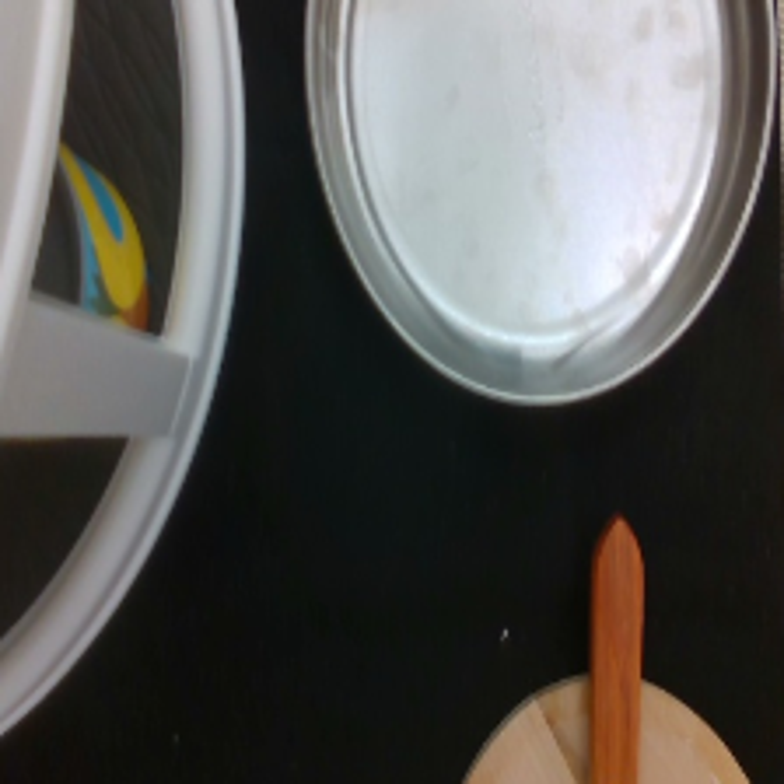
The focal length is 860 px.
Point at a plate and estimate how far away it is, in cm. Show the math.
Position in the image: (537, 183)
Opposite edges: (330, 203), (750, 203)
Apparent size = 750 - 330 = 420 px
True size: about 15.0 cm
Distance = focal length * true size / apparent size = 860 * 15.0 / 420 = 30.7 cm
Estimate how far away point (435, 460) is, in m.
0.31
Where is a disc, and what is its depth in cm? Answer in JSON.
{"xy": [551, 743], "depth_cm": 31.1}
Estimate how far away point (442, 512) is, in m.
0.31
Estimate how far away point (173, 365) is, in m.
0.26
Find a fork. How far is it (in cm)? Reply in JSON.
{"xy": [617, 649], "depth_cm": 30.4}
